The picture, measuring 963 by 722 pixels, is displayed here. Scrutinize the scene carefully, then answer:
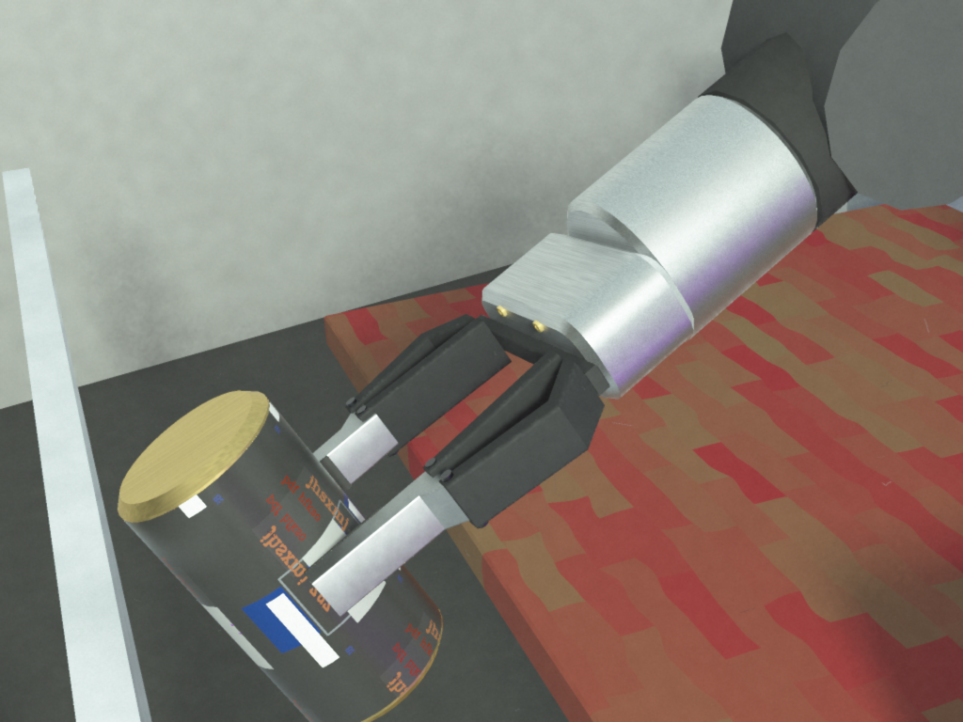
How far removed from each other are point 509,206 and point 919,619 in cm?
272.3

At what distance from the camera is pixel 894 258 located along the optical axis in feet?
3.801

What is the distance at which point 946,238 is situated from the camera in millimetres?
1195

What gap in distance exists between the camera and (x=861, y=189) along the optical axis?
50.6 centimetres

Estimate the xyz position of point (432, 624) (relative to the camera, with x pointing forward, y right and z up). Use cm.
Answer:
(48.9, -1.9, -10.1)

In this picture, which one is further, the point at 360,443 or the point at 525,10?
the point at 525,10

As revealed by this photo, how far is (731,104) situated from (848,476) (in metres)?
0.409

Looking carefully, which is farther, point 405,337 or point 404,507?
point 405,337

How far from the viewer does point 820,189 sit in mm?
500

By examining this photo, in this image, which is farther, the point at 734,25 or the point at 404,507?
the point at 734,25

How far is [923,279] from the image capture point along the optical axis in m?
1.115

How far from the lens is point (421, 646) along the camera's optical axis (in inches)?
18.91

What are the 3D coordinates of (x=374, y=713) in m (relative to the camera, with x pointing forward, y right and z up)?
(0.474, -0.039, -0.130)

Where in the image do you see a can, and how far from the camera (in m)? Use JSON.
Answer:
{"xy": [258, 549], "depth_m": 0.441}

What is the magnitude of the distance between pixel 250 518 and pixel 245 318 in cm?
269.8

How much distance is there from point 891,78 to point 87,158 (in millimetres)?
2495

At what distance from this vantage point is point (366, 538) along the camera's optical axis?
44.3 centimetres

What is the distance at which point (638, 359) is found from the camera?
1.539 ft
